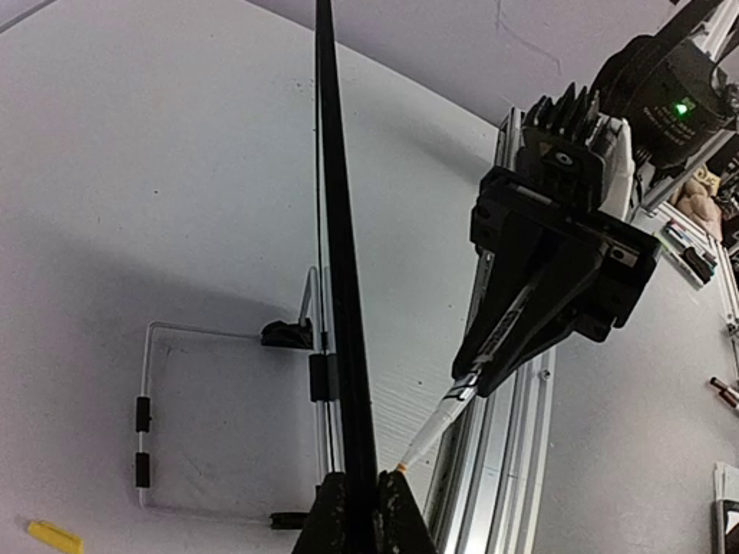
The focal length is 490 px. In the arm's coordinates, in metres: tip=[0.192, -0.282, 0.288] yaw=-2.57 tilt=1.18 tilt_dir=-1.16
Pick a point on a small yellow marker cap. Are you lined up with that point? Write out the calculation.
Small yellow marker cap: at (42, 531)
Spot straight below the gripper: (228, 549)
Offset right in the picture ≈ -0.137 m
Offset up in the picture ≈ -0.018 m (measured in the arm's xy plane; from this camera angle, the point appears above the landing spot)
Picture right, in the arm's axes = (cos(yaw), sin(yaw)) = (cos(-2.57), sin(-2.57)) = (-0.841, -0.541)
Picture up, in the arm's axes = (-sin(yaw), cos(yaw)) = (0.541, -0.841)
Move = offset right · picture right + offset up · picture up = -0.137 · (-0.841, -0.541) + (-0.018) · (0.541, -0.841) = (0.105, 0.089) m
Goal = tip + move = (0.192, -0.282) + (0.105, 0.089) = (0.297, -0.193) m
Distance to move = √(0.105² + 0.089²) = 0.138 m
Lined up (within 0.02 m)? 0.138 ≥ 0.02, so no
